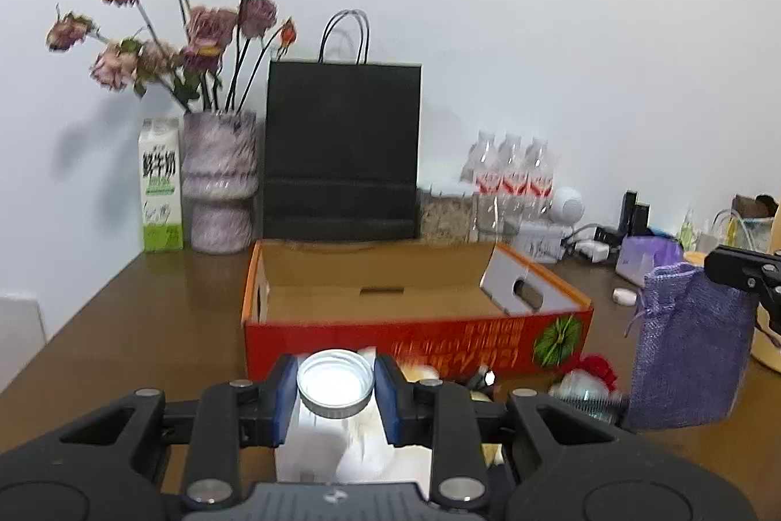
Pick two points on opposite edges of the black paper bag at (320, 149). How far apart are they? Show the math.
Actual size ≈ 25.6 cm
Opposite edges: (263, 149), (418, 149)
Apparent size = 418 − 263 = 155 px
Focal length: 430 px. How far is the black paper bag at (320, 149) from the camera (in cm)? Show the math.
Depth = focal length × actual size ÷ apparent size = 430 × 25.6 ÷ 155 = 71.0 cm
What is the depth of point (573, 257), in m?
0.777
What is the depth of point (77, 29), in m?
0.523
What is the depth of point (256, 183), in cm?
73.0
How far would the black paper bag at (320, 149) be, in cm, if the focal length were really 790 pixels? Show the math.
Depth = focal length × actual size ÷ apparent size = 790 × 25.6 ÷ 155 = 130.5 cm
